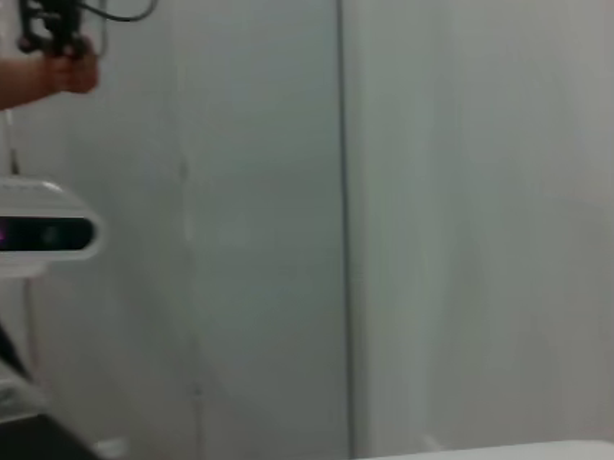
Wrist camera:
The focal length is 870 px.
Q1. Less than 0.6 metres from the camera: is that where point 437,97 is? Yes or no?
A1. no

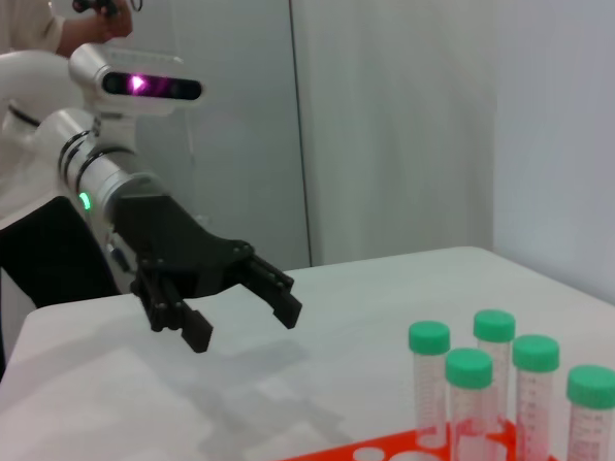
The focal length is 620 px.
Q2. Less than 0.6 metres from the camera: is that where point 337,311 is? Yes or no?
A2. no

